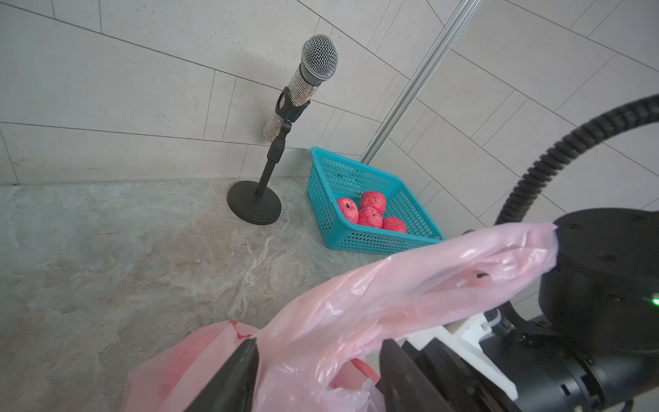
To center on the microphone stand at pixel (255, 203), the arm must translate left.
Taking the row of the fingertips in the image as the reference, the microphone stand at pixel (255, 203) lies above it.
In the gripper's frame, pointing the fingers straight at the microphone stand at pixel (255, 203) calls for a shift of 13.4 centimeters to the left and 10.5 centimeters down.
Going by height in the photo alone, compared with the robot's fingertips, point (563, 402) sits lower.
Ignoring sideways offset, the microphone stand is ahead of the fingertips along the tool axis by 35.9 centimeters.
